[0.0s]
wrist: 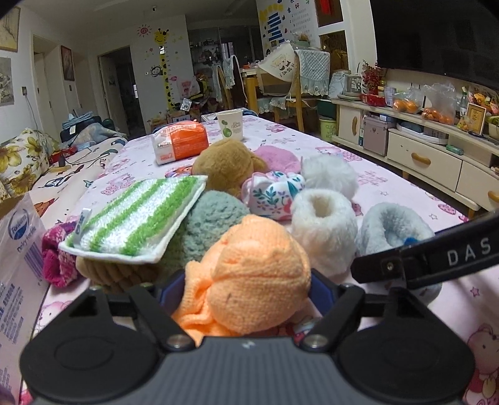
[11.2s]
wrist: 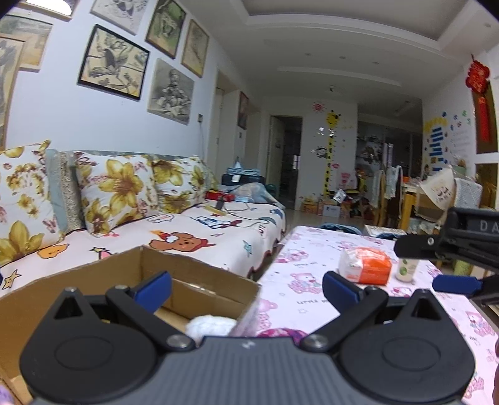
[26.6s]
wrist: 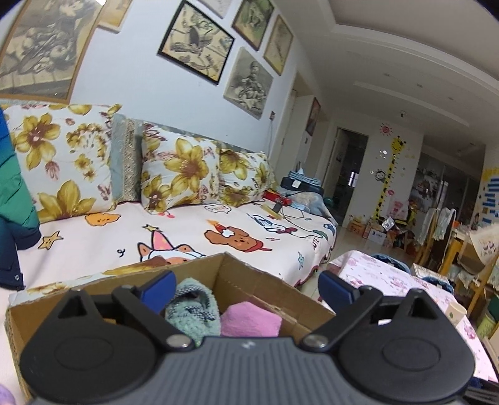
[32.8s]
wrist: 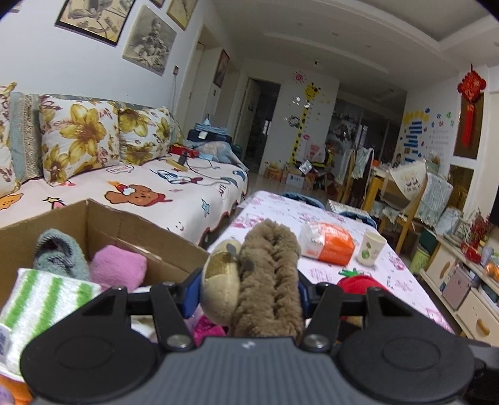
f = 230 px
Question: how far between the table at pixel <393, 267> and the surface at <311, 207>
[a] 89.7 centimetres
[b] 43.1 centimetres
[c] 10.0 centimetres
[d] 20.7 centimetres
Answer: b

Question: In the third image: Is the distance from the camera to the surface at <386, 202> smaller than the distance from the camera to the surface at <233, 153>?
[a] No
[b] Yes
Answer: a

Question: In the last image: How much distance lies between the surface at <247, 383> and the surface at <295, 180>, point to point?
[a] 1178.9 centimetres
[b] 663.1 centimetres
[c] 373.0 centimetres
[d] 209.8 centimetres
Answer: c

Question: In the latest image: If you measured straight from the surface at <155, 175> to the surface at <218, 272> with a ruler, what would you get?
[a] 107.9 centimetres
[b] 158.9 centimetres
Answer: a

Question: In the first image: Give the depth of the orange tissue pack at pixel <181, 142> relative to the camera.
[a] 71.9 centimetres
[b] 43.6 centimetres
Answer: b

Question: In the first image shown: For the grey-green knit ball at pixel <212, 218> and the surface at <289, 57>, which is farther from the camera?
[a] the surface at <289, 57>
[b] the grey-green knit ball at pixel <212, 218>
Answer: a

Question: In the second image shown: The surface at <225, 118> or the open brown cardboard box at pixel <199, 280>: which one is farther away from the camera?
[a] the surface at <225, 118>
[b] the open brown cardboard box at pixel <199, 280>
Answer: a

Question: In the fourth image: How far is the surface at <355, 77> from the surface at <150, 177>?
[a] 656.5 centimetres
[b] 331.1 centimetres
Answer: b

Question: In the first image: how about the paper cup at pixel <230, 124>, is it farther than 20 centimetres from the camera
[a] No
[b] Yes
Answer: b

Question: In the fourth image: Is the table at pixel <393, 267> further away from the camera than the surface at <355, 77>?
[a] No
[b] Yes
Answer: a

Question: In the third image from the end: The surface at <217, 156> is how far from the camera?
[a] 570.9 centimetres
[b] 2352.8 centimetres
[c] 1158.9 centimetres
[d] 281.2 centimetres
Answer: d

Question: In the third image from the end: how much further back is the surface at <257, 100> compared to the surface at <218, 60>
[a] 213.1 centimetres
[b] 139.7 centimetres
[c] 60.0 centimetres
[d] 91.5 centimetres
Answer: b

